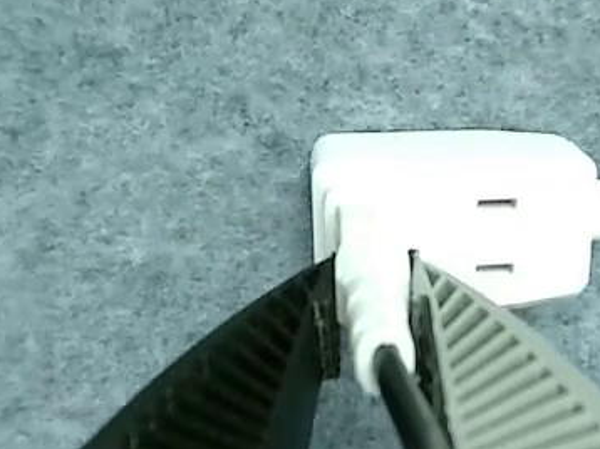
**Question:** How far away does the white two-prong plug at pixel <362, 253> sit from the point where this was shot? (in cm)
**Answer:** Looks like 12.4 cm.

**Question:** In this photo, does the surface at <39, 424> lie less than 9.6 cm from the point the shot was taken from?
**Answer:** No

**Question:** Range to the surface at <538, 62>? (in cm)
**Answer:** Close to 12.1 cm.

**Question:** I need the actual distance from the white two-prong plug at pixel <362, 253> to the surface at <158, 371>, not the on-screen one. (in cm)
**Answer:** The distance is about 4.8 cm.

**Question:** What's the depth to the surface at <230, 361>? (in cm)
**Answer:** The camera is 10.6 cm from the surface at <230, 361>.

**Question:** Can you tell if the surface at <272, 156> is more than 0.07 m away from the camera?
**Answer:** Yes

